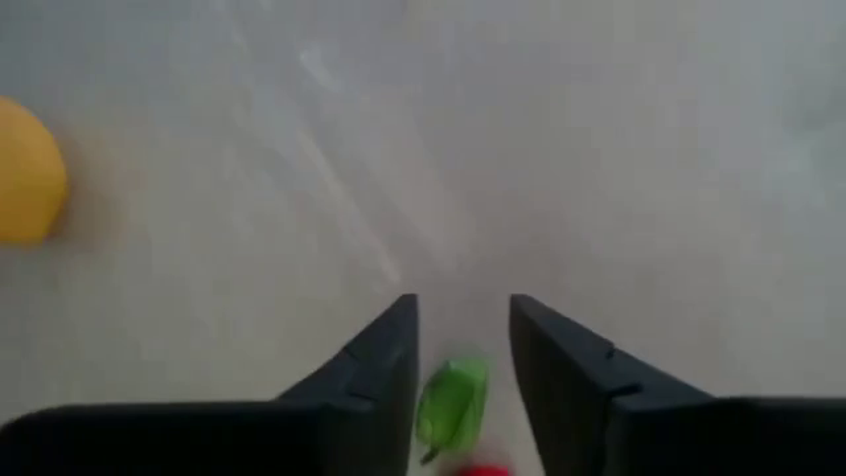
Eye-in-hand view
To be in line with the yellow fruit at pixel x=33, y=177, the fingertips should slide 18.9 cm left.
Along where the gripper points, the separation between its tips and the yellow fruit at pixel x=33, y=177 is 9.2 cm.
